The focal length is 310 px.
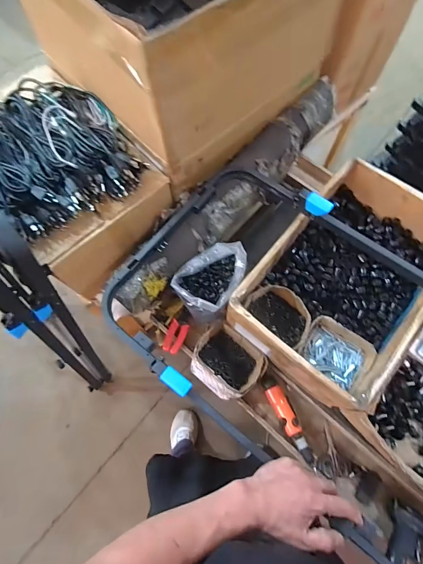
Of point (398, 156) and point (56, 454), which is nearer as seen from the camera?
point (56, 454)

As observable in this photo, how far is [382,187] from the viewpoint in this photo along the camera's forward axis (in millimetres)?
797

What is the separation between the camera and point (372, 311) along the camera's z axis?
0.785m

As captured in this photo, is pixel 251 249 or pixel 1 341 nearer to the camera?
pixel 251 249

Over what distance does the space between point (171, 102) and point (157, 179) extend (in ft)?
0.598

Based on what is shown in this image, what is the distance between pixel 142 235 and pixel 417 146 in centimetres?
135.9

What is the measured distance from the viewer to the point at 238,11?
1.698 feet

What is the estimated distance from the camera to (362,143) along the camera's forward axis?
2.192 metres

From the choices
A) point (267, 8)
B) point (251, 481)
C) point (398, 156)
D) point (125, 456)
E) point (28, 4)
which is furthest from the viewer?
point (398, 156)

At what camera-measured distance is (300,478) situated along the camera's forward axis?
0.468m

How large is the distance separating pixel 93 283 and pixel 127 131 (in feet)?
1.249

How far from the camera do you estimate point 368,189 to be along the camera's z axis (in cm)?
83.8

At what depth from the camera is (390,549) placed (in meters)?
0.643

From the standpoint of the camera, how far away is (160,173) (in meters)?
0.720

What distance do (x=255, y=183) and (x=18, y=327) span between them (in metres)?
0.642

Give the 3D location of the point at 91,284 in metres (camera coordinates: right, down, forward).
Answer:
(-0.298, 0.006, 0.774)

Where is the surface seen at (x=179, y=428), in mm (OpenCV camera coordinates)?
(-134, 623, 1323)

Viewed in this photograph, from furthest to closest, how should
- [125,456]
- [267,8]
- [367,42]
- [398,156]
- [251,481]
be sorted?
[398,156] → [125,456] → [367,42] → [267,8] → [251,481]

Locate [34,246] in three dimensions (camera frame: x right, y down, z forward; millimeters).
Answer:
(-375, -76, 659)

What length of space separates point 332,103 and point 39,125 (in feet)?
2.590

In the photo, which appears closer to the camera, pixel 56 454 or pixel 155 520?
pixel 155 520

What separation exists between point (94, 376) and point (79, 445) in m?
0.440

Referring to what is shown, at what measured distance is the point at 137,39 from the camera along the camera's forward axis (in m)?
0.470
